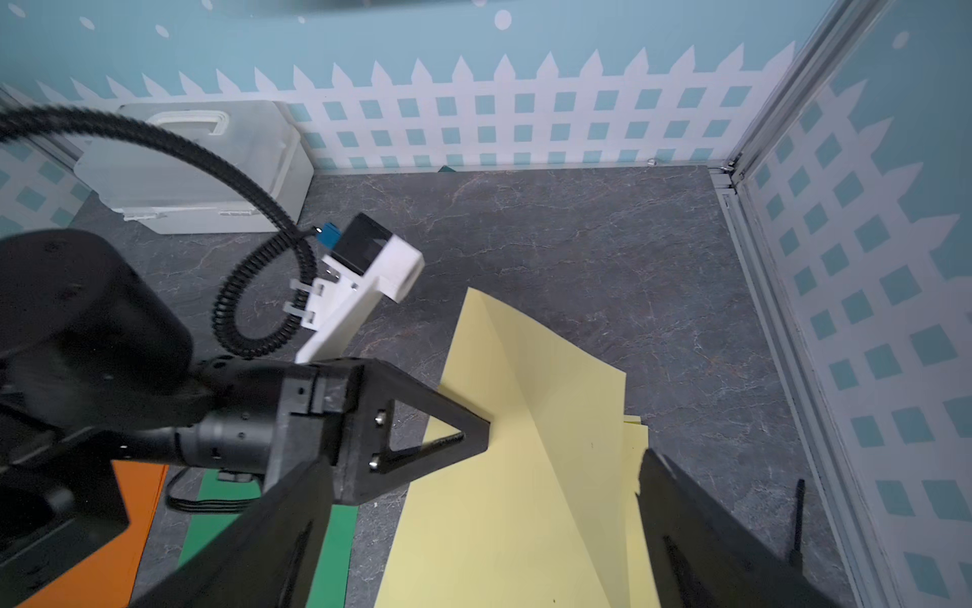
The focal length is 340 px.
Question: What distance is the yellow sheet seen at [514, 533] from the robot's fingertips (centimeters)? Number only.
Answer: 12.1

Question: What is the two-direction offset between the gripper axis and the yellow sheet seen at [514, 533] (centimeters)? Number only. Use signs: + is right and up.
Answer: 1.9, -10.8

